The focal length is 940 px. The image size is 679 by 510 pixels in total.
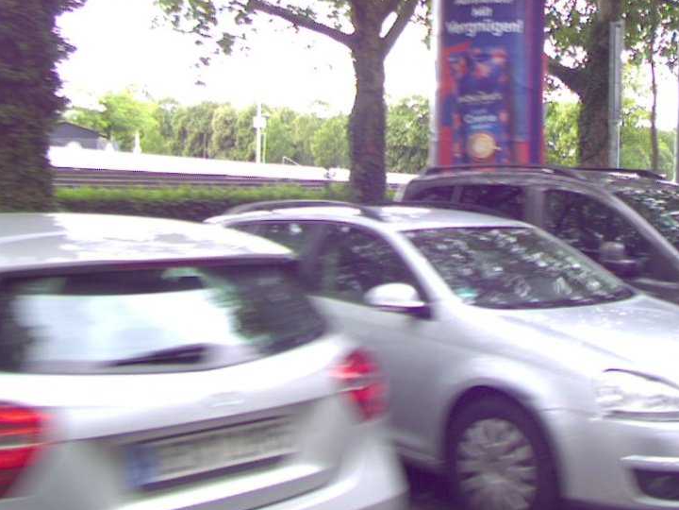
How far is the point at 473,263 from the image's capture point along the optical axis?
6373 millimetres

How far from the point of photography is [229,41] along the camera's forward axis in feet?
57.3

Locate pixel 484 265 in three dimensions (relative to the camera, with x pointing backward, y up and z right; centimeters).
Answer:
(-632, -7, 99)

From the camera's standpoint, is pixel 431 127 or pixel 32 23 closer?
pixel 431 127

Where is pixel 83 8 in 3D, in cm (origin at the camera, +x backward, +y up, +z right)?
(-1382, 350, -378)

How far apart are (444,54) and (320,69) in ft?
18.3

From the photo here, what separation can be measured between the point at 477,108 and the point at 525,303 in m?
6.12

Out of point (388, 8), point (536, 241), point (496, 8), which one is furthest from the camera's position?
point (388, 8)

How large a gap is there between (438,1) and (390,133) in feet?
24.0

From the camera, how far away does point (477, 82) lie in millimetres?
10422

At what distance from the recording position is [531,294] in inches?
201

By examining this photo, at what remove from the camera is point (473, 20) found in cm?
1034

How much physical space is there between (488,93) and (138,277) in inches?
321

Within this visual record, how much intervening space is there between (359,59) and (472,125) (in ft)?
24.6

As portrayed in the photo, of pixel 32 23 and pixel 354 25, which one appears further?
pixel 354 25

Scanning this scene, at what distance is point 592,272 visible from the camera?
18.5 feet

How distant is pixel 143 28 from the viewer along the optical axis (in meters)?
24.1

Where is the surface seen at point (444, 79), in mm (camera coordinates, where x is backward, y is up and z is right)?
(-10691, 1945, 1226)

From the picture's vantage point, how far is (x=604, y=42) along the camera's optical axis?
2187 centimetres

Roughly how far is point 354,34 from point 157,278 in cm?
1532

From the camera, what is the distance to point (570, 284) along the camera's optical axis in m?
5.33

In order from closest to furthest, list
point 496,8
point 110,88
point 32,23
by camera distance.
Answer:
point 496,8 → point 32,23 → point 110,88

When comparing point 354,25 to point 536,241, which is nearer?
point 536,241
